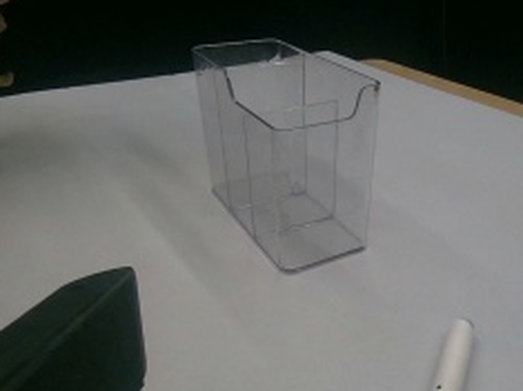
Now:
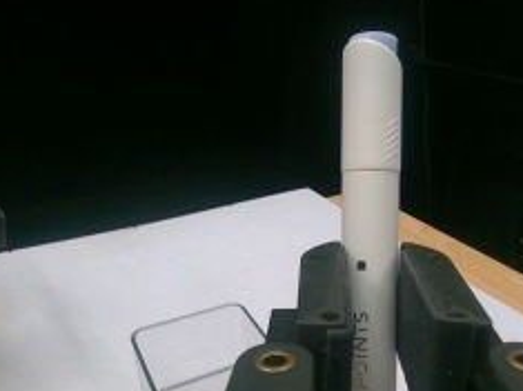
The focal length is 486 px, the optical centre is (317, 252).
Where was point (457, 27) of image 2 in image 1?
out of view
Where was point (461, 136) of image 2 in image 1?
[480, 41]
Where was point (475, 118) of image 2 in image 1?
[494, 21]
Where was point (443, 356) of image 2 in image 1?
on the gripper
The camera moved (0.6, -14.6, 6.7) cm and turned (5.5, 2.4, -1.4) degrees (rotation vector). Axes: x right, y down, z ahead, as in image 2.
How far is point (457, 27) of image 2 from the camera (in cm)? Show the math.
In image 1: out of view, so can't triangulate
Depth ≈ 147.2 cm
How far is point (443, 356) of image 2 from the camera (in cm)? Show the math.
In image 1: it moves with the camera, so can't triangulate
Depth ≈ 7.2 cm
